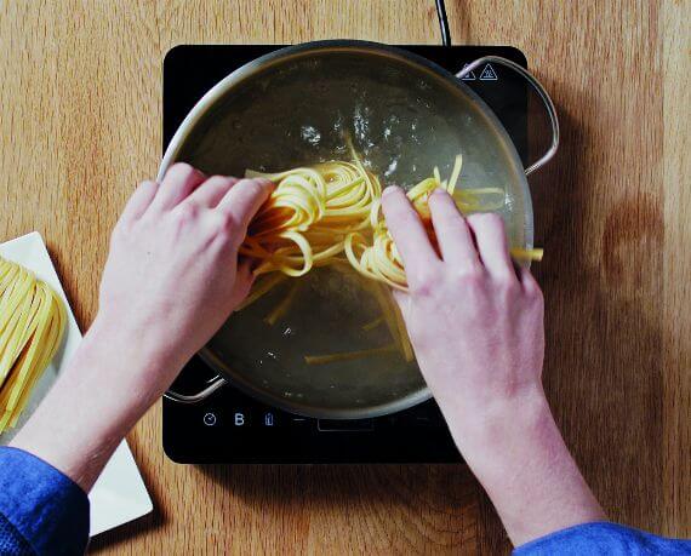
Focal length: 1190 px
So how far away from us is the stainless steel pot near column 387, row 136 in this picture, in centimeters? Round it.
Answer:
88cm
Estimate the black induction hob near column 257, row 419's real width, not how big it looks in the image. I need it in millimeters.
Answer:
295mm
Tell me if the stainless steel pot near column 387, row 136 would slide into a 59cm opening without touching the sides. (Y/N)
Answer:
Y
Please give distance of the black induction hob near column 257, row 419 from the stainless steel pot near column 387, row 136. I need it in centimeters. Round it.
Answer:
24cm
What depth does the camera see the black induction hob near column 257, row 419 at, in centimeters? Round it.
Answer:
94cm
